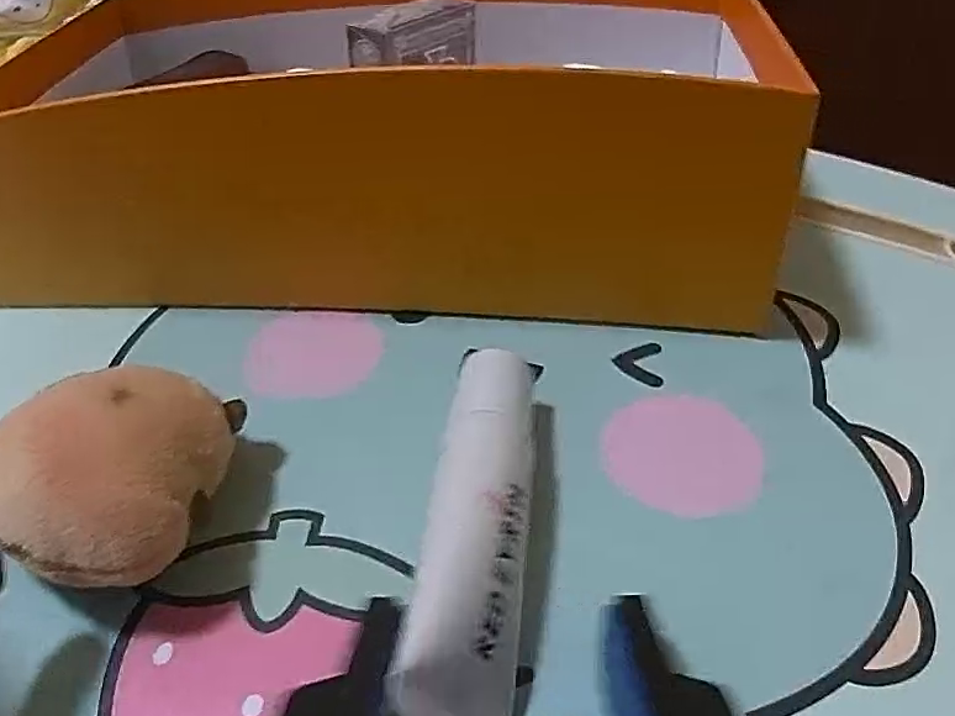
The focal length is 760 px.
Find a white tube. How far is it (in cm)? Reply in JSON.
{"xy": [452, 686], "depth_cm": 11.2}
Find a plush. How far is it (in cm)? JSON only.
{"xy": [88, 480], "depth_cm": 11.9}
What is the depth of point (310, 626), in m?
0.133
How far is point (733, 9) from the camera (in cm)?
21.2
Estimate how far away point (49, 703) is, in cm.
11.9
